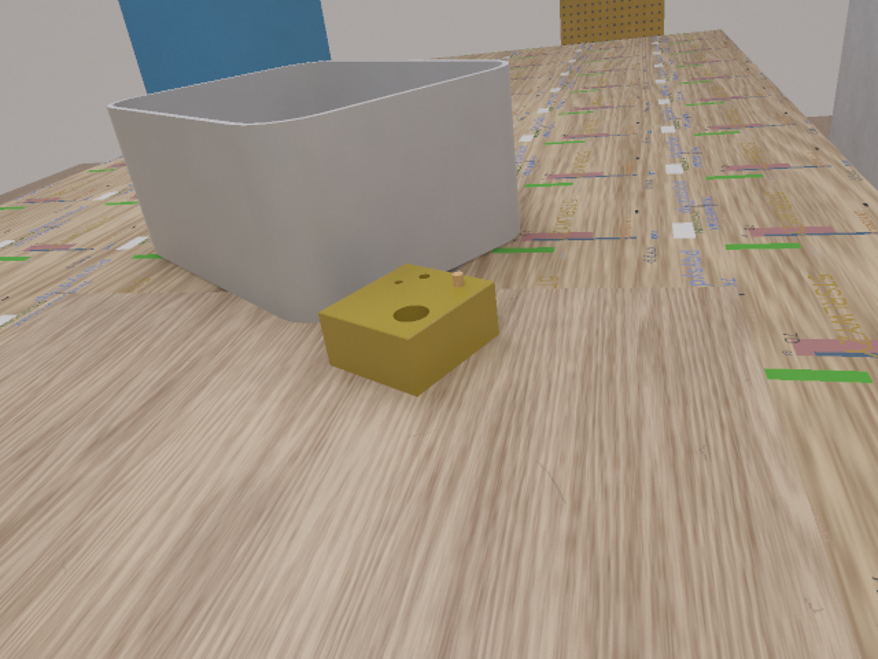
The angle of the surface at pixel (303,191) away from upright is 0°.
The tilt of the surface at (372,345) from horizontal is 90°.
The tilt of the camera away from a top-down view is 62°.
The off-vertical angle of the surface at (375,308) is 90°.
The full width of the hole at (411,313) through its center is 0.017 metres.
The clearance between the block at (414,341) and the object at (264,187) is 0.027 metres.
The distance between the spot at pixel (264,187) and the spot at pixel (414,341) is 0.129 metres.
